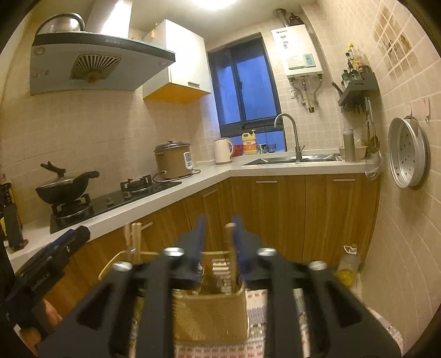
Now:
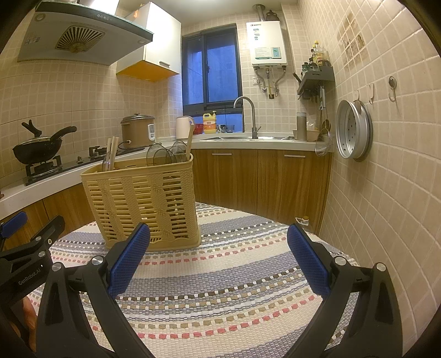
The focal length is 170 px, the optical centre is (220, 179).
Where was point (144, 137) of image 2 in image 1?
[180, 166]
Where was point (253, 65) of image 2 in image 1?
[288, 77]
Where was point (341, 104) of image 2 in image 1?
[393, 122]
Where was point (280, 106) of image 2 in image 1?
[321, 120]
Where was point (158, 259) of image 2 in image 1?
[201, 354]
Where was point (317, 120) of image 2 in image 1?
[363, 134]
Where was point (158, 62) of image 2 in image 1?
[187, 83]
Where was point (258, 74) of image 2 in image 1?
[294, 86]
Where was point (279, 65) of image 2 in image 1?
[315, 74]
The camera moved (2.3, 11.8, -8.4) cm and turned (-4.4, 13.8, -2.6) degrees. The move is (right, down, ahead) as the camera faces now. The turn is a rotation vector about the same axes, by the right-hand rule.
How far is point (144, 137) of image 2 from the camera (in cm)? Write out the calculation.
In image 1: (180, 166)
Lens distortion: too large to triangulate
Depth ~ 111.1 cm
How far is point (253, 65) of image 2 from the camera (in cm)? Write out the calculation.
In image 1: (288, 77)
Lens distortion: too large to triangulate
Depth ~ 132.3 cm
